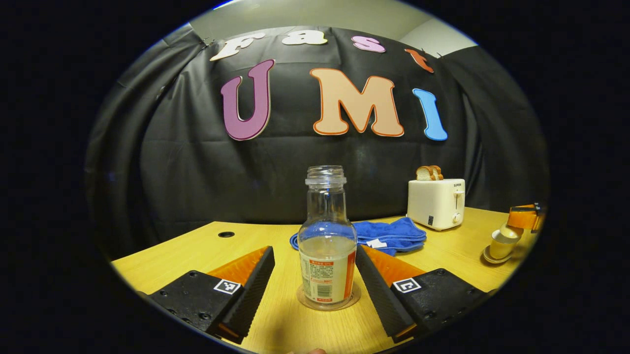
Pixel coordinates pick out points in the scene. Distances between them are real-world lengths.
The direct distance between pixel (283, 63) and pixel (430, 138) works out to 27.3 inches.
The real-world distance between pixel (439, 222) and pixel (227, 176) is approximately 27.3 inches.
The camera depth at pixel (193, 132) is 18.6 inches.
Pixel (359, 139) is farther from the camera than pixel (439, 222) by 6.9 inches.
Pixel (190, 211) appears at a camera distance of 19.9 inches.
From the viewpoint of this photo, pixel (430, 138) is 19.6 inches away.
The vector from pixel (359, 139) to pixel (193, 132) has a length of 25.3 inches.
